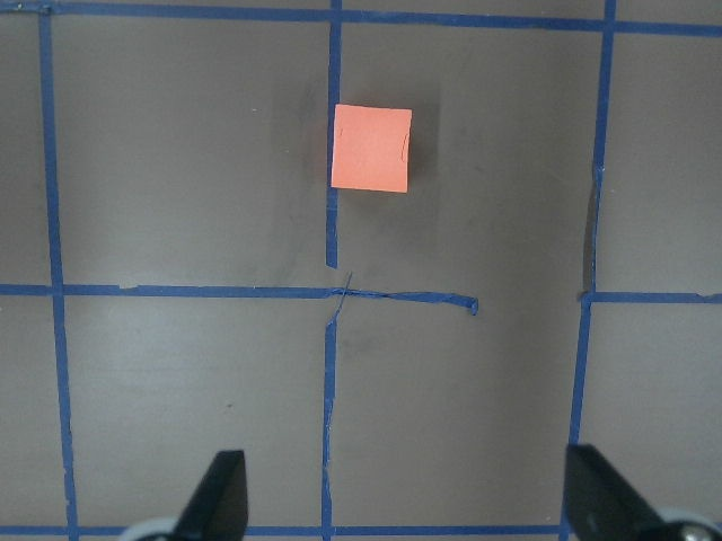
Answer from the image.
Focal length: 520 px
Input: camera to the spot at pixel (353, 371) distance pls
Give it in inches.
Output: Close to 19.3 inches.
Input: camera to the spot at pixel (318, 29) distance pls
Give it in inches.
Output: Close to 17.4 inches.
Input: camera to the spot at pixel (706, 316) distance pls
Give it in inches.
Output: Close to 19.5 inches.
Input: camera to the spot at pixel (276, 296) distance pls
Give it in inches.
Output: Close to 18.8 inches.
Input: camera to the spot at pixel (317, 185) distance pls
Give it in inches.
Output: Close to 18.2 inches.
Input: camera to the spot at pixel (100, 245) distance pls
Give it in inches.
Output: Close to 18.2 inches.
